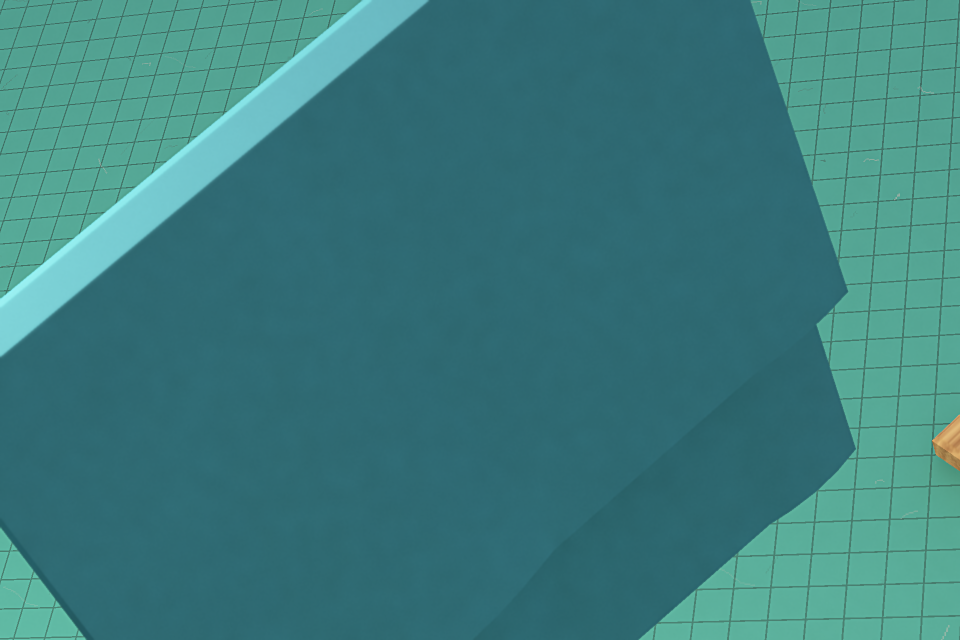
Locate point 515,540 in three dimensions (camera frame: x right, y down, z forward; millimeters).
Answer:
(8, 48, 580)

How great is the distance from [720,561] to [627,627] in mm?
31

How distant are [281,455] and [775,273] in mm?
132

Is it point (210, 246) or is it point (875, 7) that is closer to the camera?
point (210, 246)

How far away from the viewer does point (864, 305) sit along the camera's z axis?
0.906 m

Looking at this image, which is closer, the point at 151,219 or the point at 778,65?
the point at 151,219

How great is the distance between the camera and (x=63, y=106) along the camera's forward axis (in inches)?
43.09

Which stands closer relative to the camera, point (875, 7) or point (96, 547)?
point (96, 547)

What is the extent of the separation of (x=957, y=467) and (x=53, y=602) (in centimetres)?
31.9

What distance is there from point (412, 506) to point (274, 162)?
9.8cm

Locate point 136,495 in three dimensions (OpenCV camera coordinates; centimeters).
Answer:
(-6.5, 3.3, 50.2)

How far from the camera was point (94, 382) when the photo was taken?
0.481 metres

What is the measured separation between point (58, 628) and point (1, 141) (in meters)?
0.254

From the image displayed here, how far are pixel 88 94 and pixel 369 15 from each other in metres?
0.625

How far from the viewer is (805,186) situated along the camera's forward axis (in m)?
0.585

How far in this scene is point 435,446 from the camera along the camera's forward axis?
0.548m

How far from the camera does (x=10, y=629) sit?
92.9cm

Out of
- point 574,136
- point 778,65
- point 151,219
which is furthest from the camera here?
point 778,65

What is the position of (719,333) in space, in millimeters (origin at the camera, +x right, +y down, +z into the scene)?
(54, 3, 590)

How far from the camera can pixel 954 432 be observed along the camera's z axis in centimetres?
84.8

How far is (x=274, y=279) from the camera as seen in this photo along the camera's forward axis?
0.497 m

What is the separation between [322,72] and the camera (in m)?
0.484

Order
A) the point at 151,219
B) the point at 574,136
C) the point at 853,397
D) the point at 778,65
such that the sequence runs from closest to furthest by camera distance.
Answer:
1. the point at 151,219
2. the point at 574,136
3. the point at 853,397
4. the point at 778,65
